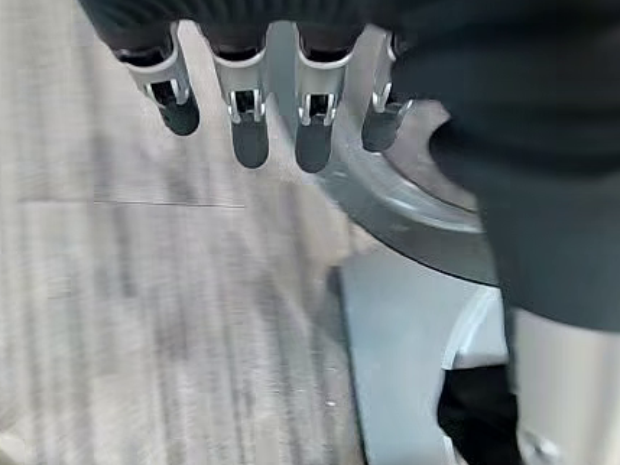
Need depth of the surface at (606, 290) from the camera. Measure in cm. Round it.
7 centimetres
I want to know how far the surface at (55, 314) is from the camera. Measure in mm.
521 millimetres
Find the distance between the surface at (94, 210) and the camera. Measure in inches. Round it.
22 inches
